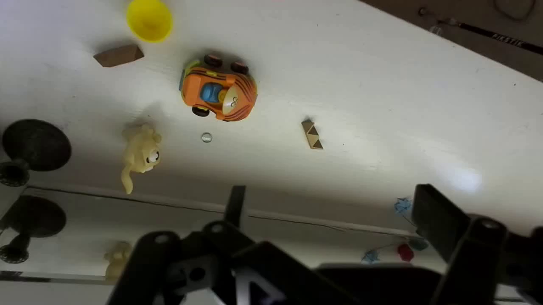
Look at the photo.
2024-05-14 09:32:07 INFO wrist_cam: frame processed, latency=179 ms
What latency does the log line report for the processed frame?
The log line reports a latency of 179 ms.
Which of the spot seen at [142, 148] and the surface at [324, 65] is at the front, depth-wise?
The spot seen at [142, 148]
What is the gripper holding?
Nothing that can be seen
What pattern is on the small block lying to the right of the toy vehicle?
It has a pattern of light and dark triangles.
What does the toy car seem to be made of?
Plastic
